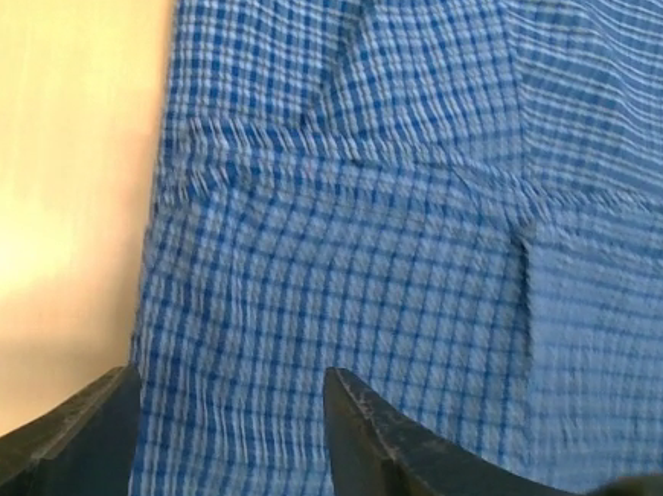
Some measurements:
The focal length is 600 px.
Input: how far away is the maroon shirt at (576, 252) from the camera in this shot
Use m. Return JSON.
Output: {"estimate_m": null}
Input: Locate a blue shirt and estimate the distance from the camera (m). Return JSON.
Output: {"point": [372, 321], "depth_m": 0.221}
